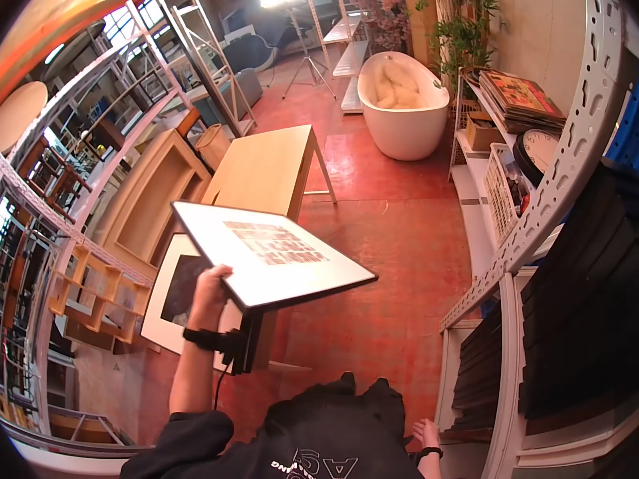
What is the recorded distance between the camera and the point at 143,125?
5.412 feet

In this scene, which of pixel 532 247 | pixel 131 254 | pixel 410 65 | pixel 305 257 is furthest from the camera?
pixel 410 65

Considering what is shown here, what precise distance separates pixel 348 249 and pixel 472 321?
0.962 m

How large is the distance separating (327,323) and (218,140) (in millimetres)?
2167

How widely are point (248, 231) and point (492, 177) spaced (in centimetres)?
115.0

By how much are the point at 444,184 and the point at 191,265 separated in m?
1.836

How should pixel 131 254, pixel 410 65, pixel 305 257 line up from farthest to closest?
1. pixel 410 65
2. pixel 131 254
3. pixel 305 257

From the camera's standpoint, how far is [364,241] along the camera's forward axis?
171.2cm

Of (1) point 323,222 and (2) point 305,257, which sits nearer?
(2) point 305,257

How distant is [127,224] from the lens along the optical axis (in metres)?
1.643

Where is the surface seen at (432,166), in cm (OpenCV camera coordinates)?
(98.2, -63.3, 190.8)

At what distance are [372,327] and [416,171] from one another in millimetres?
1311

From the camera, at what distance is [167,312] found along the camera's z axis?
779mm

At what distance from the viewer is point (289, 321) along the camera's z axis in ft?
5.068

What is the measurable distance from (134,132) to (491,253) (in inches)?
111.66

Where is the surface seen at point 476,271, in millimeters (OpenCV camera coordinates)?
(848, 181, 1123)

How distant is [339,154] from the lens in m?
2.219

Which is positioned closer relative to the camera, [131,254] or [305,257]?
[305,257]

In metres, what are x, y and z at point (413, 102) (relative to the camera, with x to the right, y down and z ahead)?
(0.968, -1.415, 2.115)

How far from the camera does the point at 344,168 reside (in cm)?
211.7

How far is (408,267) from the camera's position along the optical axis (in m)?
1.537

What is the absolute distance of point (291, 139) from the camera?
1.286 m
